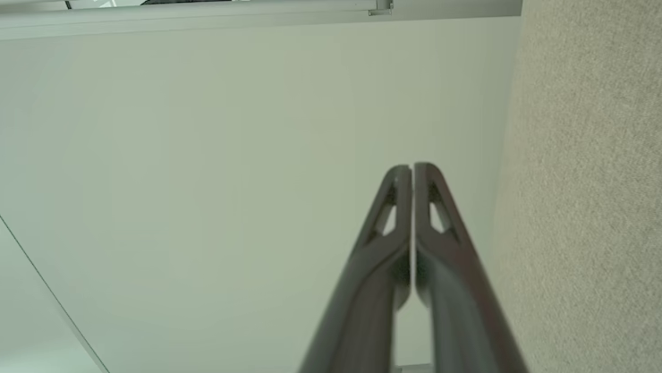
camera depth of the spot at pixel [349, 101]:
30 inches
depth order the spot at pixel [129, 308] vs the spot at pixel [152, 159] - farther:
the spot at pixel [129, 308]
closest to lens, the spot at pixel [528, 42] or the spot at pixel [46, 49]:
the spot at pixel [528, 42]
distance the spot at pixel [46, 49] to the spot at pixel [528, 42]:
29 inches
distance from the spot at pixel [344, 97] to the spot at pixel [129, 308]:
30 inches
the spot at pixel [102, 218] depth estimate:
38 inches
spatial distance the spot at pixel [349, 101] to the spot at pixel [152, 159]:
15 inches
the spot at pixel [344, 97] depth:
30 inches
